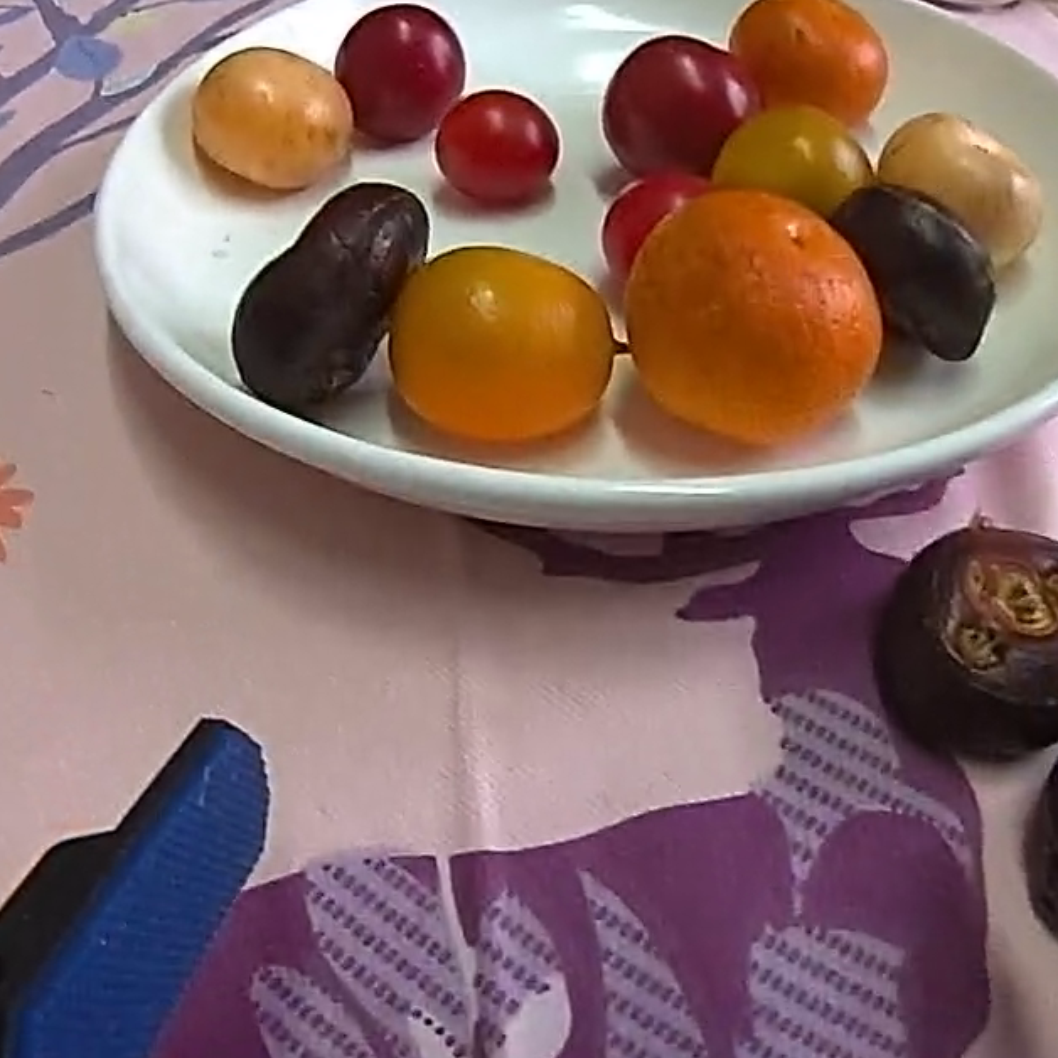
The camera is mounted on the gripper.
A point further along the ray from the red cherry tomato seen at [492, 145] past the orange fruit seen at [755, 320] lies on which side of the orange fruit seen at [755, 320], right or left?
Right.
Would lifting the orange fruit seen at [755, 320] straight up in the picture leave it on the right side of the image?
Yes.
